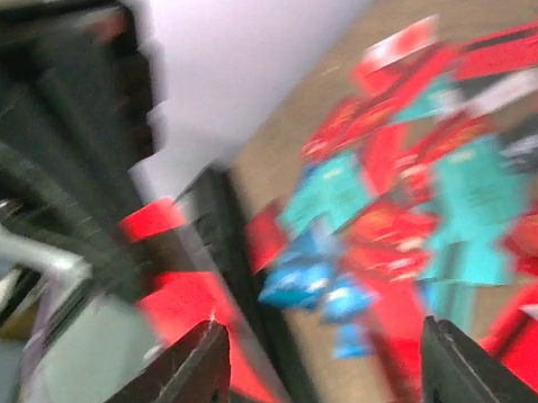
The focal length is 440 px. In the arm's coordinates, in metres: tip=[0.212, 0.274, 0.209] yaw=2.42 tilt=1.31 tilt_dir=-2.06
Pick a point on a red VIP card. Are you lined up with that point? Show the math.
Red VIP card: at (268, 241)
Going straight down, the gripper lands: below the image
Error right in the image ~ -0.244 m
Error up in the image ~ 0.268 m
Image right, in the arm's axes = (cos(yaw), sin(yaw)) = (cos(2.42), sin(2.42)) = (-0.751, 0.661)
Image up, in the arm's axes = (-sin(yaw), cos(yaw)) = (-0.661, -0.751)
Move = error right * image right + error up * image up = -0.244 * (-0.751, 0.661) + 0.268 * (-0.661, -0.751) = (0.006, -0.363) m
Goal = tip + move = (0.212, 0.274) + (0.006, -0.363) = (0.218, -0.089) m
Length of the move = sqrt(0.006**2 + (-0.363)**2) = 0.363 m
Lined up (within 0.02 m)? 0.363 >= 0.02, so no
